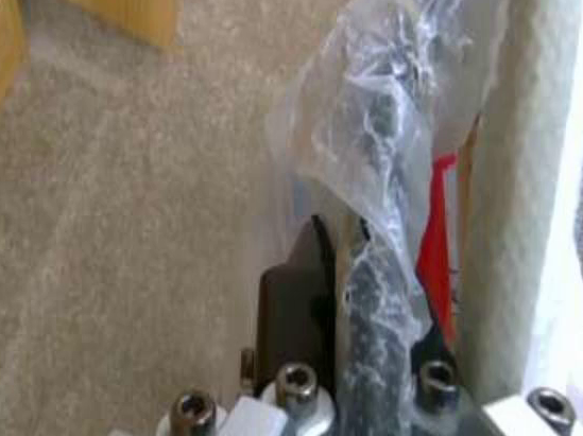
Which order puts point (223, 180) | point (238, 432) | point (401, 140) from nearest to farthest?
point (238, 432) < point (401, 140) < point (223, 180)

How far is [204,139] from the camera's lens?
0.55m

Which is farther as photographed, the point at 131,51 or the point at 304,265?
the point at 131,51

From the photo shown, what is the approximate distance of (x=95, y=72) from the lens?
1.779 ft

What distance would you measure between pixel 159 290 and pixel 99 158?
0.387ft

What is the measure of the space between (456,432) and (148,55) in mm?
532

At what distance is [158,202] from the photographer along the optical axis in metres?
0.51

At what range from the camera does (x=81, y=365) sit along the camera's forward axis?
442 millimetres

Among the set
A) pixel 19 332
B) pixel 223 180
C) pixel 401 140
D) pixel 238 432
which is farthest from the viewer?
pixel 223 180

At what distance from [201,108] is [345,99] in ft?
1.52

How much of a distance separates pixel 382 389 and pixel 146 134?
0.47 m

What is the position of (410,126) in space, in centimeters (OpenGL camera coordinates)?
(2.6, 1.5, -11.4)

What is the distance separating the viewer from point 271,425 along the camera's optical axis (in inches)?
3.47

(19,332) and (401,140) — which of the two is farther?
(19,332)

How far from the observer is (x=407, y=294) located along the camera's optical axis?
0.357ft

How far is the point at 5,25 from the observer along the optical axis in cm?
47.6

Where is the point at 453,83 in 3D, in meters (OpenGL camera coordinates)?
(0.036, 0.023, -0.118)

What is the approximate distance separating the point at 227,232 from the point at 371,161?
16.46 inches

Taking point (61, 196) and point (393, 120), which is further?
point (61, 196)

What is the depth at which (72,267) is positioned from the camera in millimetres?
467

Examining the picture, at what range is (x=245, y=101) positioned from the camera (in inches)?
22.95

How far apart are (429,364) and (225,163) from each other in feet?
1.51

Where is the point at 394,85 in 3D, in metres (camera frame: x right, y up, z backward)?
(0.022, 0.022, -0.116)
